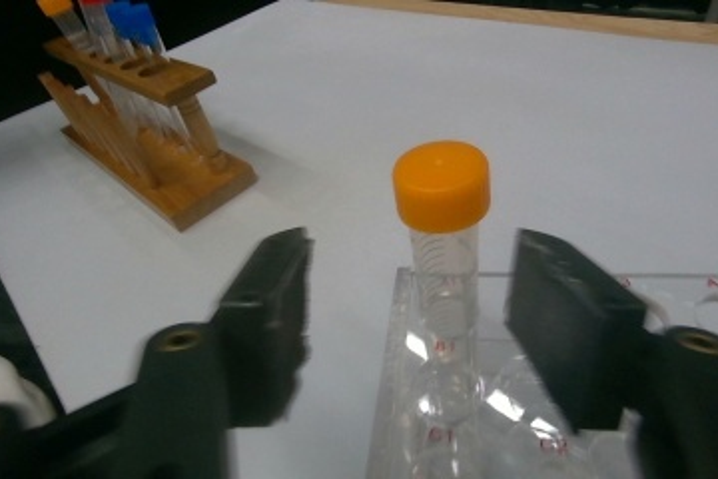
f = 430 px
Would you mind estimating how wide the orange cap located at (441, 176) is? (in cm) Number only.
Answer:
1.9
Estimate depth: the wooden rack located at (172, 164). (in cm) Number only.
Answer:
33.5
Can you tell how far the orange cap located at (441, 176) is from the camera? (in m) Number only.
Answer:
0.089
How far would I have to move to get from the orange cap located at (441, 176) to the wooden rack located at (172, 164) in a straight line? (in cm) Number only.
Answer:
30.0
